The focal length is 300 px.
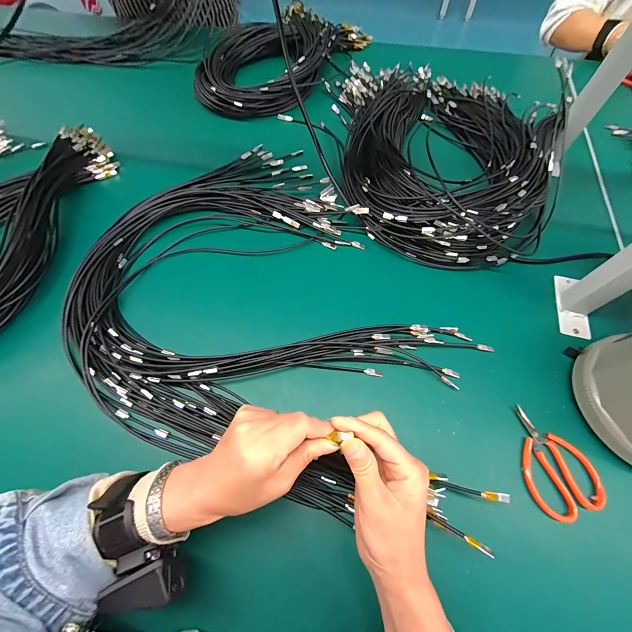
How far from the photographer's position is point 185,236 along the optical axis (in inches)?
19.83

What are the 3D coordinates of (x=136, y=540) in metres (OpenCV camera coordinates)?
(-0.142, 0.179, 0.239)

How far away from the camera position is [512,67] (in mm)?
830

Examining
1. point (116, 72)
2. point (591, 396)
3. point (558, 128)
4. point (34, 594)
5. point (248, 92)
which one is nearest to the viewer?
point (34, 594)

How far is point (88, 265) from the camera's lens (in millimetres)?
457

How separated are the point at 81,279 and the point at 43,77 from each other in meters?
0.624

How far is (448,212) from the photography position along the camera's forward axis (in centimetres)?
41.7

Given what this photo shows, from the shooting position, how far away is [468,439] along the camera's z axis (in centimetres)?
35.4

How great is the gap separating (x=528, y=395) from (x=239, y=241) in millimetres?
477

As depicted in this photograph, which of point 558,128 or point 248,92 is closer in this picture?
point 558,128

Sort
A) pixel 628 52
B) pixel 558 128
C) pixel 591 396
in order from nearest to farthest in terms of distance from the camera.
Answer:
1. pixel 591 396
2. pixel 628 52
3. pixel 558 128

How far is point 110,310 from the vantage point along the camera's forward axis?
0.417 metres

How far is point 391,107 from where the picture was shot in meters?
0.543

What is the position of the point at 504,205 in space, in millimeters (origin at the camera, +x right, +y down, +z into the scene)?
(262, -153, 419)

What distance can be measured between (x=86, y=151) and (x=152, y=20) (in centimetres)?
48.6

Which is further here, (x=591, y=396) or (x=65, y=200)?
(x=65, y=200)

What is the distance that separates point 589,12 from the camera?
73.7 cm

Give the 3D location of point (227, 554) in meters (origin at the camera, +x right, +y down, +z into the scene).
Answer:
(-0.090, 0.241, 0.305)

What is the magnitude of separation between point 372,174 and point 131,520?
1.743ft

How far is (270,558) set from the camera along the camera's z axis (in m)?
0.307

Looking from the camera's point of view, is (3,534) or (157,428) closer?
(3,534)

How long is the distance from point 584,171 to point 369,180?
1.350 ft

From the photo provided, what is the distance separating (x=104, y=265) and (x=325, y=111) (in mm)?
552
